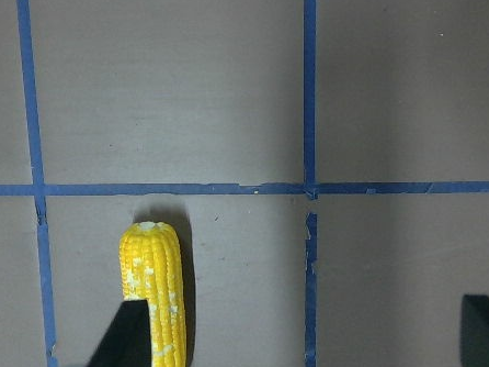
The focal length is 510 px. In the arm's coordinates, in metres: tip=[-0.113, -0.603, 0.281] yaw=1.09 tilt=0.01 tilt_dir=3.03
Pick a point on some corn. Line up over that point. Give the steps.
Corn: at (150, 251)
Where the gripper would land: (279, 159)
Gap right in the picture ≈ -0.105 m
Gap up in the picture ≈ -0.065 m
Picture right, in the arm's axes = (cos(yaw), sin(yaw)) = (cos(1.09), sin(1.09)) = (0.462, 0.887)
Picture up, in the arm's axes = (-sin(yaw), cos(yaw)) = (-0.887, 0.462)
Move = gap right × picture right + gap up × picture up = -0.105 × (0.462, 0.887) + (-0.065) × (-0.887, 0.462) = (0.009, -0.123) m
Goal = tip + move = (-0.113, -0.603) + (0.009, -0.123) = (-0.104, -0.726) m
Length of the move = √(0.009² + (-0.123)²) = 0.123 m
Lined up before moving (within 0.02 m)? 0.123 ≥ 0.02, so no
